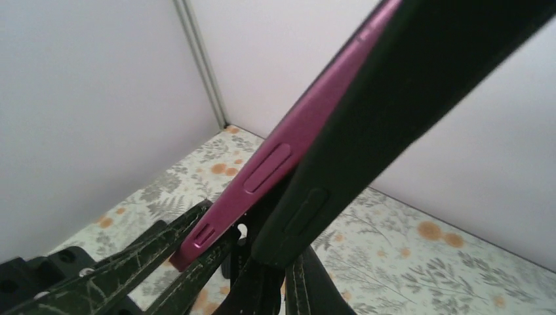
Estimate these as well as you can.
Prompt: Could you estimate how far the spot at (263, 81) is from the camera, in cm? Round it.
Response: 66

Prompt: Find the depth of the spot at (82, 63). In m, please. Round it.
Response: 0.58

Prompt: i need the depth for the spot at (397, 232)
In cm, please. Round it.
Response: 52

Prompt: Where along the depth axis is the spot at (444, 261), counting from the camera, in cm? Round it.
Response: 47

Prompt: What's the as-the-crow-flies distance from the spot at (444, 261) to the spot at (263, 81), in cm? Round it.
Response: 51

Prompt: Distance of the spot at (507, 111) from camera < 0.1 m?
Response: Nope

